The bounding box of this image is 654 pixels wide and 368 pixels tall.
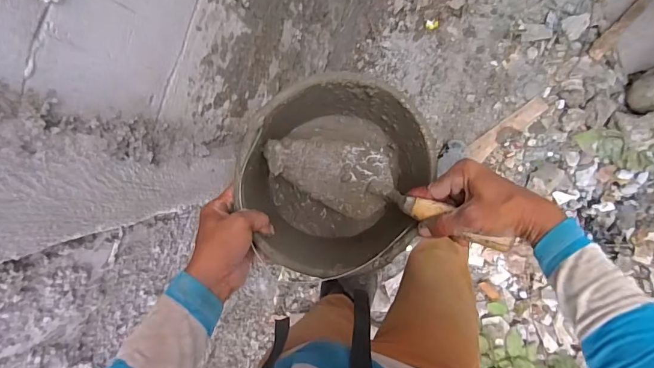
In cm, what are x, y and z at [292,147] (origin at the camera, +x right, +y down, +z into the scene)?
(-4.3, -4.6, 50.8)

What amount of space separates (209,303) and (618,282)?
38.5 cm

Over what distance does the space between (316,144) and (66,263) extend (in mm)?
317

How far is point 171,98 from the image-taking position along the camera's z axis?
53.7cm

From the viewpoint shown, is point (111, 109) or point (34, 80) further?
point (111, 109)

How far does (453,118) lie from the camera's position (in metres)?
1.216

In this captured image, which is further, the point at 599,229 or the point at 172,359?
the point at 599,229

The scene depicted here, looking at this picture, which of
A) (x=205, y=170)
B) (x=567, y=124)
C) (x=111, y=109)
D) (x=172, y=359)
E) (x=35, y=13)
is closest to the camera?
(x=35, y=13)

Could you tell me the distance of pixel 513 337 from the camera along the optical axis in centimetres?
121.7

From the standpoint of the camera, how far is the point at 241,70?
2.274 feet

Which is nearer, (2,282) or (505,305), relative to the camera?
(2,282)

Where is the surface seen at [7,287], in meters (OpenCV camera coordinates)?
(-0.303, 0.097, 0.392)

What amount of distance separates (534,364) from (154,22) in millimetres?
1302

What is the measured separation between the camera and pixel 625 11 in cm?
111.6

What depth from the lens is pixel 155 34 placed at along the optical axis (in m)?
0.454

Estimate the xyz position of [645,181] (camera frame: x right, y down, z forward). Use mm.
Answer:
(888, -7, 1120)

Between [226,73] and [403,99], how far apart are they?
0.300 metres

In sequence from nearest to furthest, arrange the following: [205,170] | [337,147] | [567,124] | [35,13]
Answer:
1. [35,13]
2. [337,147]
3. [205,170]
4. [567,124]

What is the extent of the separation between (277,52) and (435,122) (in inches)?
23.63

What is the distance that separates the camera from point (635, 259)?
1.141 metres

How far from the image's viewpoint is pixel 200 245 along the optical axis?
0.429 metres

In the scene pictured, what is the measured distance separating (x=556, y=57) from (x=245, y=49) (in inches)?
36.81

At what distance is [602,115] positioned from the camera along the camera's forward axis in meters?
1.109
